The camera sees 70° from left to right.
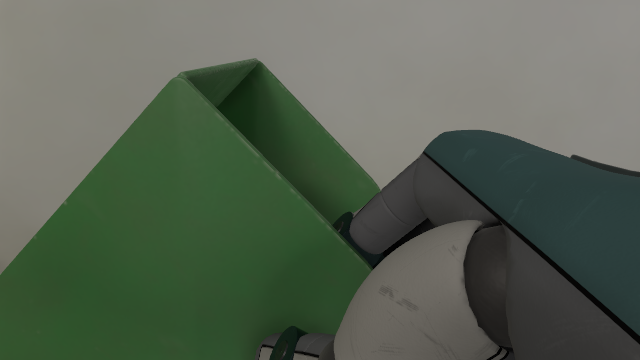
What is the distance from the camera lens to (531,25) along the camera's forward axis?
33.0 centimetres

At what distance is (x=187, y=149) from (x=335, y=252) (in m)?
0.058

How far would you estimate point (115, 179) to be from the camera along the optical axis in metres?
0.154

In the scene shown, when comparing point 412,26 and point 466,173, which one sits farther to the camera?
point 412,26

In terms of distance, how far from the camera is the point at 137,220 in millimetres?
158

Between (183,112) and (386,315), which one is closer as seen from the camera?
(386,315)

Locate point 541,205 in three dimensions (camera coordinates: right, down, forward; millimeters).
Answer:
(37, 4, 76)

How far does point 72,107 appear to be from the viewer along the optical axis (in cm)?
32.8

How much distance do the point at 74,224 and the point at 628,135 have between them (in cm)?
42.5

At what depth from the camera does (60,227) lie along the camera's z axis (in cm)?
16.3

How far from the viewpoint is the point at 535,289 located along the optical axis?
67 mm

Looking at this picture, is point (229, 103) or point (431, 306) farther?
point (229, 103)

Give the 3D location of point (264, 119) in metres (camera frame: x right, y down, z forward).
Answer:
(-0.029, -0.031, 0.236)

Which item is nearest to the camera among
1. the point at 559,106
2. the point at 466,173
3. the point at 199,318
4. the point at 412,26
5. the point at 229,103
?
the point at 466,173

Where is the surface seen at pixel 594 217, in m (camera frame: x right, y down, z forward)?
(0.040, 0.005, 0.067)

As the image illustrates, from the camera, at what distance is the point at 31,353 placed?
0.598 ft

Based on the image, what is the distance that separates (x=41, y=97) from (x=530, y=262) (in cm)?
34.5

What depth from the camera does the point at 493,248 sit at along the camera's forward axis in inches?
3.21

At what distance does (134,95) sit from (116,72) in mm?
19

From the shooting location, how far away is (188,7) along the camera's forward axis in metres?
0.298

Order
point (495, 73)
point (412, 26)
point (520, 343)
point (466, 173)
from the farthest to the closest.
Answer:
1. point (495, 73)
2. point (412, 26)
3. point (466, 173)
4. point (520, 343)

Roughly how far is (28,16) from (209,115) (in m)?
0.227

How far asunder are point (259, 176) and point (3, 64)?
26.0 centimetres
